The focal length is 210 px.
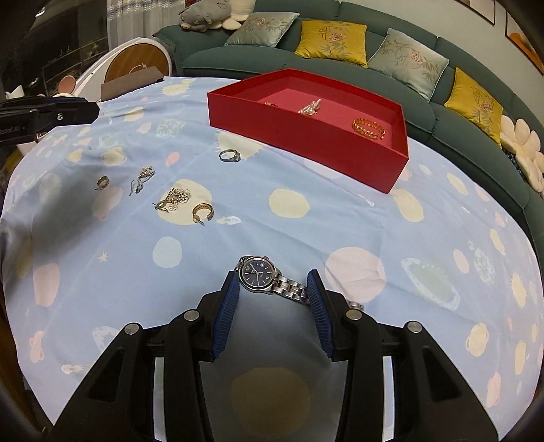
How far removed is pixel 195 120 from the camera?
10.23 inches

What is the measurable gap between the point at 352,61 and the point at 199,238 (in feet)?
4.037

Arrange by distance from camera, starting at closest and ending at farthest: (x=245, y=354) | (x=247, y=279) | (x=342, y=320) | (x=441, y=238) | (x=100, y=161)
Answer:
(x=342, y=320) → (x=245, y=354) → (x=247, y=279) → (x=441, y=238) → (x=100, y=161)

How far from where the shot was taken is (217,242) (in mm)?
146

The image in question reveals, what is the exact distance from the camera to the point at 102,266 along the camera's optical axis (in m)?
0.121

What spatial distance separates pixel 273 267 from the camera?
5.27 inches

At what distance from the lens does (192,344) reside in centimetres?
6.3

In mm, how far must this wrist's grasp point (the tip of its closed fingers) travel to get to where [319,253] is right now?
39

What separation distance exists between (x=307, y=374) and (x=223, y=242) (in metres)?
0.104

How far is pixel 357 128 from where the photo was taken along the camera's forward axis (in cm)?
27.8

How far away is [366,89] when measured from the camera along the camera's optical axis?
669 mm

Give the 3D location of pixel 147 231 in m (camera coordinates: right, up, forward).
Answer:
(-0.100, -0.009, 0.146)

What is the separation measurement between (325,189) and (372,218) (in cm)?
5.0

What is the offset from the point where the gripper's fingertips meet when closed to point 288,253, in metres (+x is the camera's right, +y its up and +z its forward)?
(0.010, 0.013, 0.015)

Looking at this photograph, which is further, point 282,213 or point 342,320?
point 282,213

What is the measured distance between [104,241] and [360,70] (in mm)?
1120

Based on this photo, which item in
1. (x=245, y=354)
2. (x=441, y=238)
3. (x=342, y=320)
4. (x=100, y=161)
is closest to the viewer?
(x=342, y=320)

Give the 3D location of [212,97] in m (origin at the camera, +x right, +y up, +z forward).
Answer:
(-0.072, 0.149, 0.215)

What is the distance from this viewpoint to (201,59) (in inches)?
35.34

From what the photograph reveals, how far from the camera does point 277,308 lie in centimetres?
12.0

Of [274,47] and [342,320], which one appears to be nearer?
[342,320]

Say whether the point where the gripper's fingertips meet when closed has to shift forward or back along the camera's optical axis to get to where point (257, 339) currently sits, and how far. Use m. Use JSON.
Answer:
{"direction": "back", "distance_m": 0.022}

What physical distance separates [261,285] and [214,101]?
0.217 m

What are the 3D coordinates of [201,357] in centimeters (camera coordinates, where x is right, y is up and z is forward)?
(-2.7, -5.2, 6.4)

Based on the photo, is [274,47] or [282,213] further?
[274,47]

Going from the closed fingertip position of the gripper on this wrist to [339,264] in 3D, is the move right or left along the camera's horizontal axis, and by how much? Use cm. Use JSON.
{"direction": "right", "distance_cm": 4.6}

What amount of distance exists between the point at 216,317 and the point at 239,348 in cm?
4.1
